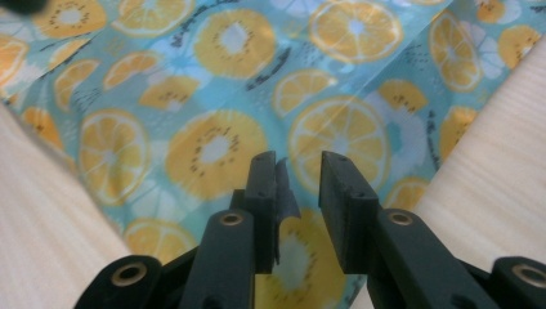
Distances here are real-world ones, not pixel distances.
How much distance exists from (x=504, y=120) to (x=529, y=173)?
39mm

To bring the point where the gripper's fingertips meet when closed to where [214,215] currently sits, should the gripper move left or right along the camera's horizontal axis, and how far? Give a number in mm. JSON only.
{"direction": "left", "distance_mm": 23}

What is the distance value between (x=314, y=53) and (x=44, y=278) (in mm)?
201

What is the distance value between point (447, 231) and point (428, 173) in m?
0.033

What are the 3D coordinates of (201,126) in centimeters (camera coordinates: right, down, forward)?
(-4.1, -1.6, 16.1)

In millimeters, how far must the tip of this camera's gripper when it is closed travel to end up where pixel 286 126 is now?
47

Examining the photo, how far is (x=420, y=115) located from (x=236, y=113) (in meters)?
0.111

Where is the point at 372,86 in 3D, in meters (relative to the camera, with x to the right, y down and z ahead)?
(0.058, -0.039, 0.162)

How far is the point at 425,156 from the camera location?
0.164m

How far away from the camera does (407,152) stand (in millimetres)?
161

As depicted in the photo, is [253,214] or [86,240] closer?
[253,214]

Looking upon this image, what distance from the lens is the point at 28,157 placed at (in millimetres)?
190

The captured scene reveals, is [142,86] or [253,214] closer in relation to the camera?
[253,214]

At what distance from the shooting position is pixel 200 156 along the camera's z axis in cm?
15.2

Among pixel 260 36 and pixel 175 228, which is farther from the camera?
pixel 260 36

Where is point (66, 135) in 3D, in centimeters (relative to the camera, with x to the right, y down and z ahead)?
(-12.7, -1.1, 17.2)

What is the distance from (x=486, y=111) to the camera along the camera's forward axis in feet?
0.621

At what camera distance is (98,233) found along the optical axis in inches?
6.40

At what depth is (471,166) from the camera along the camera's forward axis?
170 mm

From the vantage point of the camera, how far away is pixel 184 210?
0.449 ft

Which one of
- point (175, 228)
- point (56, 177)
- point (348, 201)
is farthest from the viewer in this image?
point (56, 177)

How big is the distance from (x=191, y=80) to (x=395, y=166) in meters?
0.132

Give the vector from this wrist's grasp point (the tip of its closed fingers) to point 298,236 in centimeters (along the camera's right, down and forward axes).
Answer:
(0.2, 2.9, 0.8)

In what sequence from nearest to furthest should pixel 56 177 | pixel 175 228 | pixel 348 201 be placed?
pixel 348 201
pixel 175 228
pixel 56 177

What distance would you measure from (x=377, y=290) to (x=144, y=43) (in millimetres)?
199

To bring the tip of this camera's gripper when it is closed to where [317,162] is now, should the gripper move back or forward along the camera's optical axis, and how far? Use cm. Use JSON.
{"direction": "forward", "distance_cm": 2.8}

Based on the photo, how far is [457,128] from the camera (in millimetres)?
178
